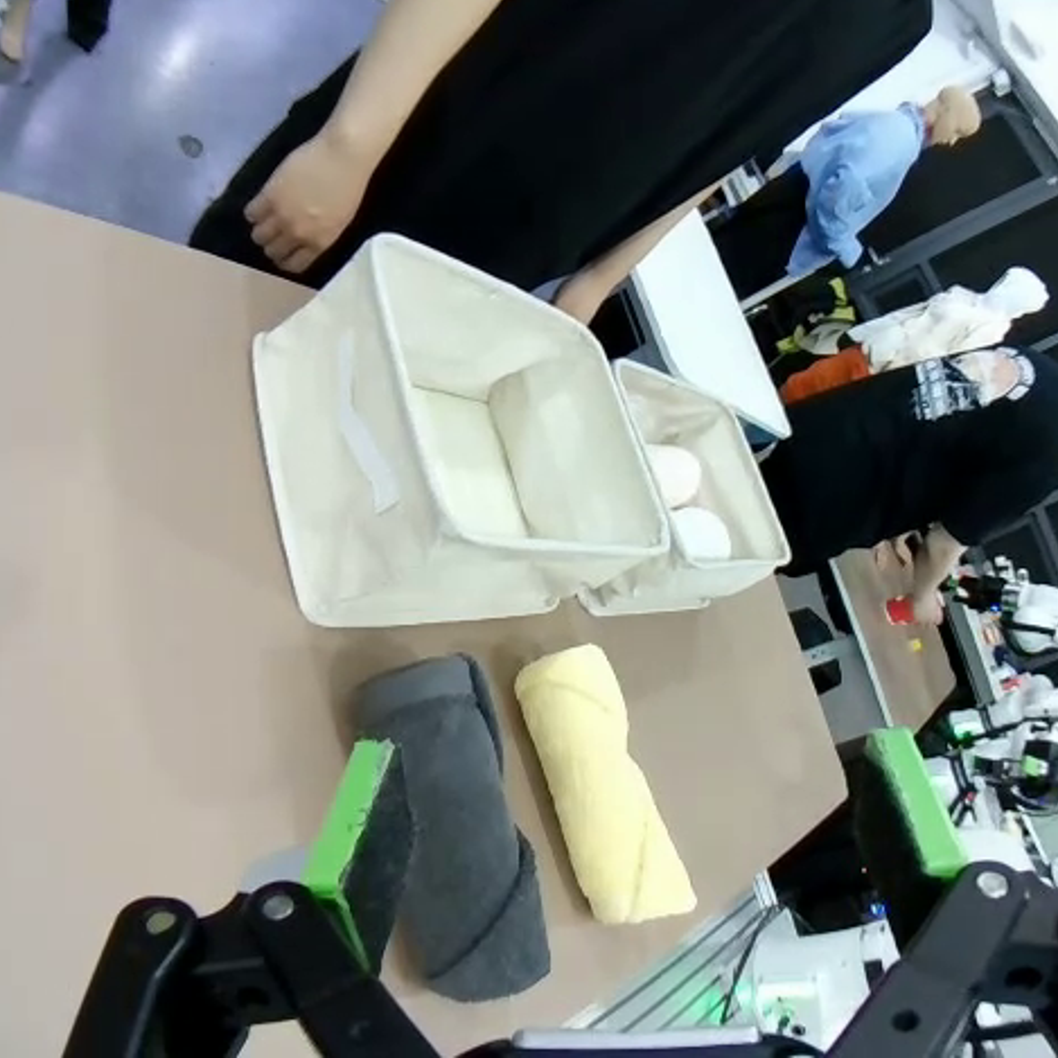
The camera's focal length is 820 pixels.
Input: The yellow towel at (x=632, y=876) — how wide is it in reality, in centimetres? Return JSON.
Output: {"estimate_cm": 7.0}
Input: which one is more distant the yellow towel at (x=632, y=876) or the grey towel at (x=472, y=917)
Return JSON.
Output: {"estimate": "yellow towel"}
